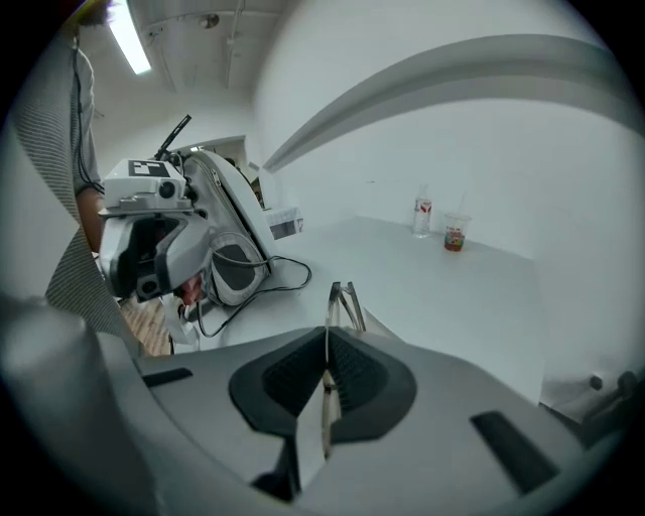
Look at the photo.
- Relative to the surface at (434, 211), how far back does the surface at (267, 184) sit?
1. 1497.4 cm
2. 787.6 cm
3. 414.3 cm
4. 217.9 cm
- 4
- Can you tell if the surface at (438, 278) is closer to the camera than the surface at (374, 228)?
1. No
2. Yes
- 2
- Depth comparison between the surface at (237, 143) and the surface at (343, 197): which is farther?
1. the surface at (237, 143)
2. the surface at (343, 197)
- 1
- How far away does the surface at (458, 310) sit from the point where this was shot?
1. 48.4 cm
2. 25.2 cm
- 2
